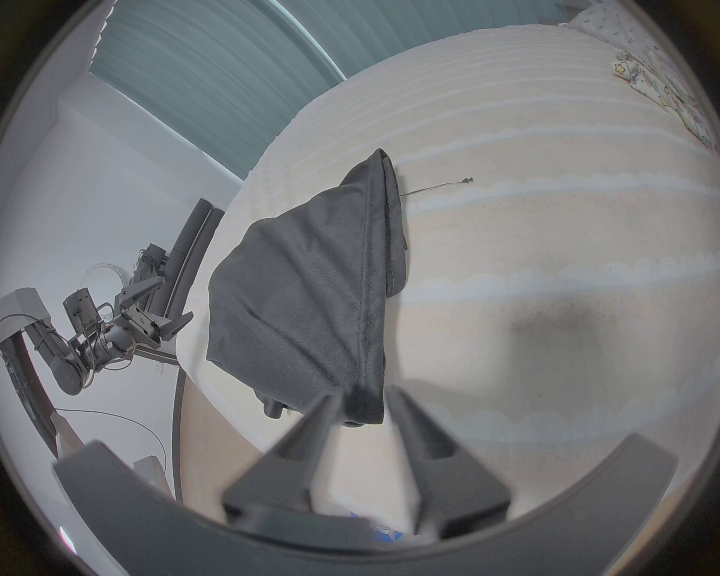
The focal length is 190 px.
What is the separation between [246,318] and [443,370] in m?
0.21

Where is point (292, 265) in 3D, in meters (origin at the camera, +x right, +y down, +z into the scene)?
(-0.069, -0.023, 0.194)

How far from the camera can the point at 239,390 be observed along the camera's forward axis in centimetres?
18.8

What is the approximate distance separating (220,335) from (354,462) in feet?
0.76

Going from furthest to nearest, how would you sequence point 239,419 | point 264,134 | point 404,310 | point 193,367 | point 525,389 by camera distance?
point 264,134
point 193,367
point 239,419
point 404,310
point 525,389

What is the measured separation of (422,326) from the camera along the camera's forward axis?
0.373 ft

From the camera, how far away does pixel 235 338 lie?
20.5 centimetres

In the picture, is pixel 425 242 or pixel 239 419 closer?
pixel 425 242

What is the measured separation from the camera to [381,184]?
16.8cm

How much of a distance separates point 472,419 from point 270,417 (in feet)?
0.50

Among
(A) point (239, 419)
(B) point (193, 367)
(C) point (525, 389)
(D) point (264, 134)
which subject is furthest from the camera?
(D) point (264, 134)

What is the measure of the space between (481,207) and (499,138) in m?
0.09

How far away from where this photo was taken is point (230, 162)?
5.264 ft

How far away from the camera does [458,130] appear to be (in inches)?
6.24

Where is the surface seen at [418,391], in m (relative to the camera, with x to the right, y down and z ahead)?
(0.033, 0.058, 0.099)

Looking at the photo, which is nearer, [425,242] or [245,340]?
[425,242]

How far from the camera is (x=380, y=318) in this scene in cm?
13.4

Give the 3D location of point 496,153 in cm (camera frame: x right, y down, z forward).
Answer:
(11.8, -11.6, 12.5)

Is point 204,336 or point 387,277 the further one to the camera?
point 204,336

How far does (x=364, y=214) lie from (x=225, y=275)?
23.6cm

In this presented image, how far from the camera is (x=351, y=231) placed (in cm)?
17.1

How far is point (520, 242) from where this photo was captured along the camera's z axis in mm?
97

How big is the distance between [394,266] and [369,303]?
32 millimetres
